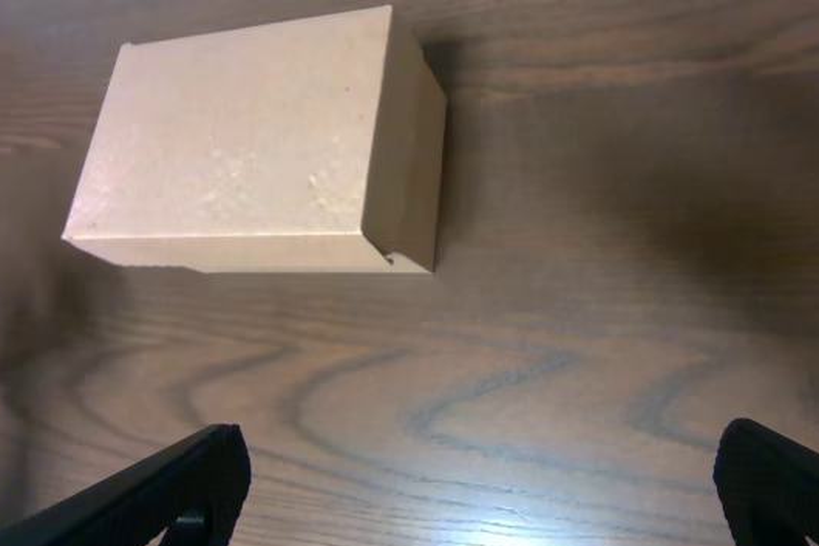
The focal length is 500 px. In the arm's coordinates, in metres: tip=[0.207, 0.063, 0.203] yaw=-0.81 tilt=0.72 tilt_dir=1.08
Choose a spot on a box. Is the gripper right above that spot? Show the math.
Box: at (261, 169)
Where the gripper would land: (573, 423)
Error right in the image: about -0.147 m
Error up in the image: about 0.130 m
Image right, in the arm's axes = (cos(yaw), sin(yaw)) = (cos(-0.81), sin(-0.81)) = (0.689, -0.724)
Image up, in the arm's axes = (-sin(yaw), cos(yaw)) = (0.724, 0.689)
Move = error right * image right + error up * image up = -0.147 * (0.689, -0.724) + 0.130 * (0.724, 0.689) = (-0.007, 0.196) m
Target = tip + move = (0.207, 0.063) + (-0.007, 0.196) = (0.200, 0.259) m
Length of the move = sqrt((-0.007)^2 + 0.196^2) = 0.196 m
Lined up (within 0.02 m)? 0.196 >= 0.02, so no
